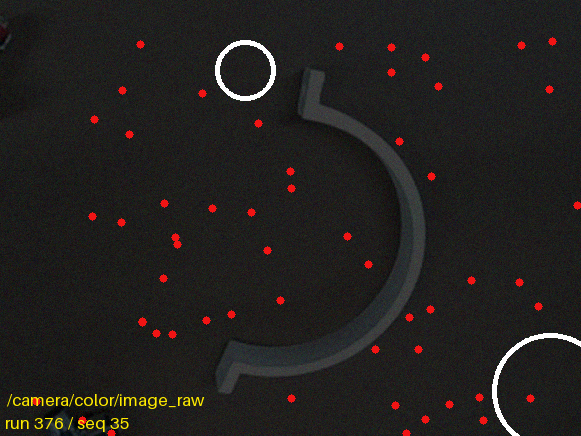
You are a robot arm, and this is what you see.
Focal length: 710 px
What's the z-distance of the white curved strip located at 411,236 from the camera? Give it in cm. 41.2 cm
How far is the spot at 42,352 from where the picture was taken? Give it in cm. 41.6 cm
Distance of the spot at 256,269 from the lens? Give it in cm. 42.1 cm
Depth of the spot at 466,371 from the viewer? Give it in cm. 45.8 cm
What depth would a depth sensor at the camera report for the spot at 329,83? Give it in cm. 39.8 cm
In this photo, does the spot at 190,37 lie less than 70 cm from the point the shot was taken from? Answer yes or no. yes
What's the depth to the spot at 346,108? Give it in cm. 40.3 cm
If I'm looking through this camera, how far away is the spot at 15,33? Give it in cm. 36.8 cm
